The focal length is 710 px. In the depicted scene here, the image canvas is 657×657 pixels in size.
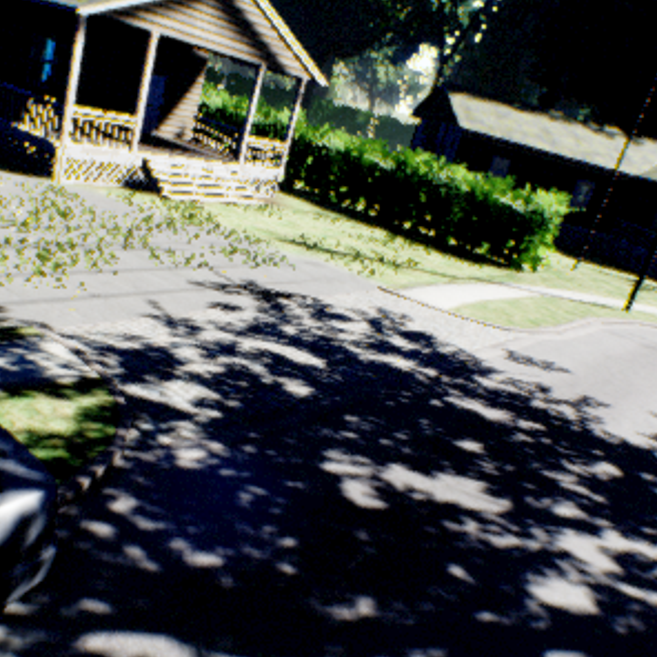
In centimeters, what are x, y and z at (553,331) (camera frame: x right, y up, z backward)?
(568, -13, -1877)

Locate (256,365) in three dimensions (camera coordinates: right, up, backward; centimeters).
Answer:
(-111, -57, -1059)

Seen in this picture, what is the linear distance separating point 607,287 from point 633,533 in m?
21.3

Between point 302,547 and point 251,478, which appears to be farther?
point 251,478

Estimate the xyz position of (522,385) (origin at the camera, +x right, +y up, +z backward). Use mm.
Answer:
(3575, -1090, -13636)

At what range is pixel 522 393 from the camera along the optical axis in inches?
517

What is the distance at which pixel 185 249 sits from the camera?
16252 mm

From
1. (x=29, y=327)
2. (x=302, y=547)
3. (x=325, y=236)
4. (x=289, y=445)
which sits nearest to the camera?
(x=302, y=547)

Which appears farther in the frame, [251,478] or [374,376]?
[374,376]

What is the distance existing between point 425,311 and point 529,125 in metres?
28.3

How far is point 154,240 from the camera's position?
53.2ft

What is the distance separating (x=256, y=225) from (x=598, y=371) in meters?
10.5

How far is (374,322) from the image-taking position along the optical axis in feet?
48.1

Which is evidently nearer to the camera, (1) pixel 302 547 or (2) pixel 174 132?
(1) pixel 302 547

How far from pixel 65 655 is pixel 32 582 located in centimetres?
58

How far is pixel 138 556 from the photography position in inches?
230

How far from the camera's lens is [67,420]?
7.39 metres

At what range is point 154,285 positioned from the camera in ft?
42.9

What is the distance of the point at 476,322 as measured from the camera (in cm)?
1721

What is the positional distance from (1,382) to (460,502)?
5499 mm

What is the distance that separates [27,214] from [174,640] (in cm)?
1257

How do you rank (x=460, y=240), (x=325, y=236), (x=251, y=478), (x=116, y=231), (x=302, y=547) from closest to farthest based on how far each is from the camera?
(x=302, y=547) → (x=251, y=478) → (x=116, y=231) → (x=325, y=236) → (x=460, y=240)

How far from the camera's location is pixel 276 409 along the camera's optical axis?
9.41 m
